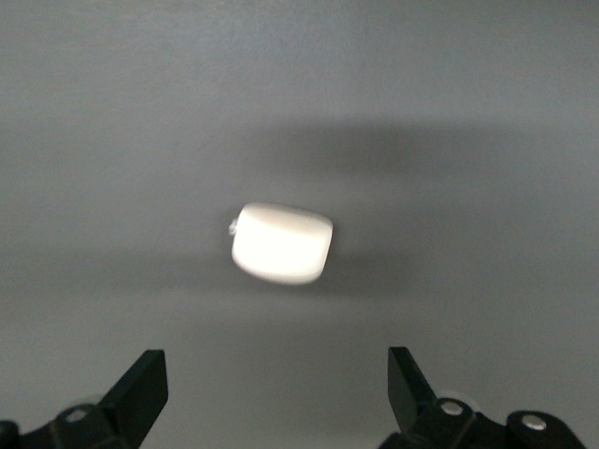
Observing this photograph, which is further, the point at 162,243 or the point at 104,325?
the point at 104,325

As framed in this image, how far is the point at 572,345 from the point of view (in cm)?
30.3

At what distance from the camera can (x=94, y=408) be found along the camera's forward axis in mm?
110

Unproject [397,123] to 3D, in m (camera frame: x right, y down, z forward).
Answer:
(0.062, -0.064, 0.241)

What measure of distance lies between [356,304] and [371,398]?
95 millimetres

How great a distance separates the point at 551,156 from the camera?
249 mm

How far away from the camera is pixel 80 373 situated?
0.308m

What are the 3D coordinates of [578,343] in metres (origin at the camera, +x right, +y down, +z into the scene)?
(0.226, 0.096, 0.303)

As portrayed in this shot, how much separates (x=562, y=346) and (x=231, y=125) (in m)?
0.310

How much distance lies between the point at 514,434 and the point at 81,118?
0.267m

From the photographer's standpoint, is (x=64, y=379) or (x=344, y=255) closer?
(x=344, y=255)

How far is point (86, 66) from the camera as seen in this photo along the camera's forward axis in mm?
227

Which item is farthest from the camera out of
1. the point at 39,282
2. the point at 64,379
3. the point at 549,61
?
the point at 64,379

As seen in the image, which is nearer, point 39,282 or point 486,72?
point 486,72

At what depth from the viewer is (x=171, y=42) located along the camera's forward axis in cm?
22.4

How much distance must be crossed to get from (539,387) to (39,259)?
411 mm

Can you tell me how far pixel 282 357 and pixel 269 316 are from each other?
3.9 cm

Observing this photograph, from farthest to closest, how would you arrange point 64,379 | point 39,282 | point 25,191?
point 64,379, point 39,282, point 25,191

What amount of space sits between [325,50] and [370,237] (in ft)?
0.410

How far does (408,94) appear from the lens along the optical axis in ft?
0.770

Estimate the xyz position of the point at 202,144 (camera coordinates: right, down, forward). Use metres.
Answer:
(-0.062, -0.051, 0.245)

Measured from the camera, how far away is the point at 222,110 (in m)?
0.237

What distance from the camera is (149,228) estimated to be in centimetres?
26.5
